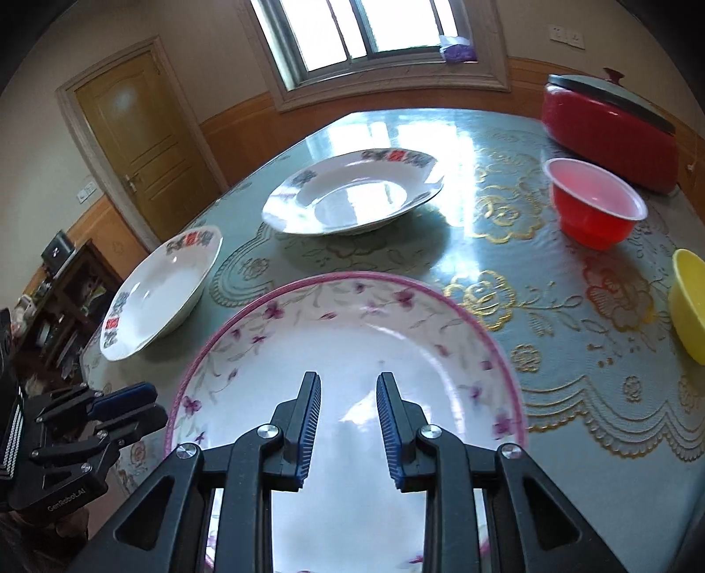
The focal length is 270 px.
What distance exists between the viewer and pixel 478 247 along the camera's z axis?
0.699 ft

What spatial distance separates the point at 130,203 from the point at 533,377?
2649mm

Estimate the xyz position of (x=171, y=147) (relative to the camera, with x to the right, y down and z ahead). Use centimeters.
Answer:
(-160.4, -146.7, 176.7)

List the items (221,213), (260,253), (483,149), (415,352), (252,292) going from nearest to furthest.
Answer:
(415,352) < (252,292) < (260,253) < (483,149) < (221,213)

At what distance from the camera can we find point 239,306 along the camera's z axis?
0.800 ft

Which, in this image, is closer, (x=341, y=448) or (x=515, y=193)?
(x=341, y=448)

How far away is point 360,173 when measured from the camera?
1.047 ft

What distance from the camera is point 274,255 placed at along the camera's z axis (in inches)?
11.10

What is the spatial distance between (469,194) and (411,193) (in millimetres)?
72

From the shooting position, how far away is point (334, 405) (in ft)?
0.51

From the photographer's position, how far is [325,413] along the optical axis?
15.2cm

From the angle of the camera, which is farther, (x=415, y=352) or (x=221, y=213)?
(x=221, y=213)

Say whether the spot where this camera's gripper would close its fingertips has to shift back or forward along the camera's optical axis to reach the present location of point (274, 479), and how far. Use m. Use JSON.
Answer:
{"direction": "back", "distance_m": 0.066}

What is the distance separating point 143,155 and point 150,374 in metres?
2.49

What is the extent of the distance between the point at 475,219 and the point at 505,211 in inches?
1.60

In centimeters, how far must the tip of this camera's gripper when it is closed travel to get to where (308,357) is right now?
5.8

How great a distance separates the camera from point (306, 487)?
124 millimetres

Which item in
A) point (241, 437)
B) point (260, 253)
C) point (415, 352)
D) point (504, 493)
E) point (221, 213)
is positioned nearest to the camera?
point (504, 493)

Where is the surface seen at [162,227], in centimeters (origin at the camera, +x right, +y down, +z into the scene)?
(-168.4, -73.1, 197.6)

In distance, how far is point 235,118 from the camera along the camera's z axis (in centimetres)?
164.4

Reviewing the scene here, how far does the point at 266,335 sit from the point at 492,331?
161 millimetres

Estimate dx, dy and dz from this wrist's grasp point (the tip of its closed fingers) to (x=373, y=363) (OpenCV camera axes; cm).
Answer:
(1.5, -0.2, 3.4)

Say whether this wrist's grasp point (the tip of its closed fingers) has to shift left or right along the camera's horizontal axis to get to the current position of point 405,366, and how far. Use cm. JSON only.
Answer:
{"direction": "right", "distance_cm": 3.3}

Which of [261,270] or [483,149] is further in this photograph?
[483,149]

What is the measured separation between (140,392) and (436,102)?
4.836 feet

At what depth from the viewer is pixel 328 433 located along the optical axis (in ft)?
0.47

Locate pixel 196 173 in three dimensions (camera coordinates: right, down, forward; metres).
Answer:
(-1.449, -1.300, 2.086)
